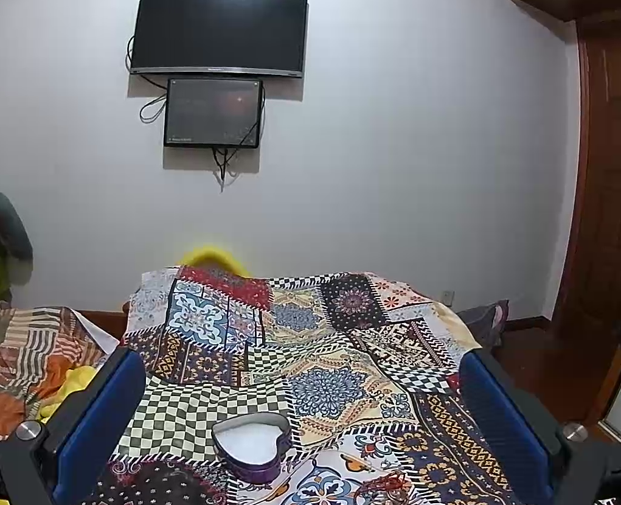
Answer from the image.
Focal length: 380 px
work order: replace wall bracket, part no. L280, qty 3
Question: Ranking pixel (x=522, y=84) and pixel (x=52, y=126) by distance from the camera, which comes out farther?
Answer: I'd go with pixel (x=522, y=84).

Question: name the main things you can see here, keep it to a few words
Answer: two wall screens, cables, patterned fabric, heart-shaped box, wooden door

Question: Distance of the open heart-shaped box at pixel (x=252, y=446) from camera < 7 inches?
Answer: No

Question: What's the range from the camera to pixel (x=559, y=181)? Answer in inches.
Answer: Somewhere near 74.6 inches.

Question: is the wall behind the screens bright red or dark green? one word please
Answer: white

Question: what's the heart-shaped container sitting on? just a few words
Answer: a patterned patchwork cloth

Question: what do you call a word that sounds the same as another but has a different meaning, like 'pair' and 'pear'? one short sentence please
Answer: it's called a homophone.

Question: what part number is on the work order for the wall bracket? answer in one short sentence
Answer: the part number is L280.

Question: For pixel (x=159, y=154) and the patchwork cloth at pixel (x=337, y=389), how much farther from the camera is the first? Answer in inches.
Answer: Around 35.5 inches deeper.

